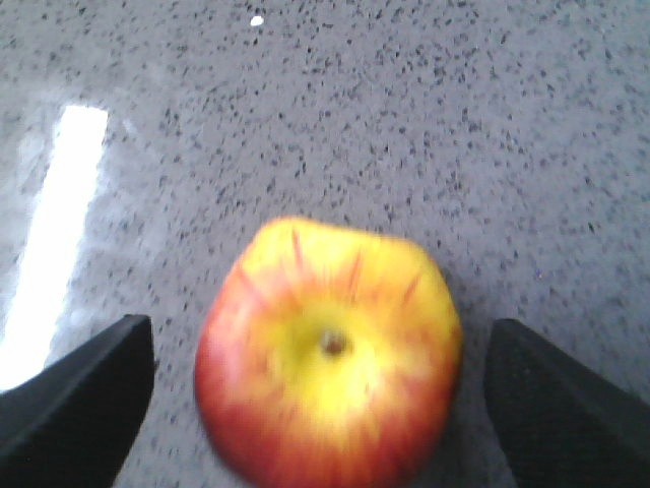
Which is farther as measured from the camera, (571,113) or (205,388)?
(571,113)

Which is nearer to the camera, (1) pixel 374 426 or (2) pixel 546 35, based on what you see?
(1) pixel 374 426

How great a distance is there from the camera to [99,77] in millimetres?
199

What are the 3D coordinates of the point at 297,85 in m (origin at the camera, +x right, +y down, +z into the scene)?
(-0.011, -0.056, 0.200)

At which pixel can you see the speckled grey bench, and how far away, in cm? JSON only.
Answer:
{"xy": [406, 122], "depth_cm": 19.9}

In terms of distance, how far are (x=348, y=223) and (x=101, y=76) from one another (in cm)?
11.3

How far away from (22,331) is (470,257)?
0.17 metres

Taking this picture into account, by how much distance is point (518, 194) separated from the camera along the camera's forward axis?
0.20 meters

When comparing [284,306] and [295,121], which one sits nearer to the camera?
[284,306]

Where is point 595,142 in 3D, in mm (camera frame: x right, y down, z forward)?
(108, -34, 201)

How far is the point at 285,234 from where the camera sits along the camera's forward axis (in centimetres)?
13.3

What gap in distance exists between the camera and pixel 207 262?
0.19 m

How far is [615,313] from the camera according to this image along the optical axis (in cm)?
18.9

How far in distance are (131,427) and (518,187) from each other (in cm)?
15.9

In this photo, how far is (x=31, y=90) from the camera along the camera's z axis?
0.647ft

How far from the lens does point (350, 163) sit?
0.20m

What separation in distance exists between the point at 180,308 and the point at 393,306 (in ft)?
0.31

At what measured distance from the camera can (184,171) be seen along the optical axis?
19.4 centimetres
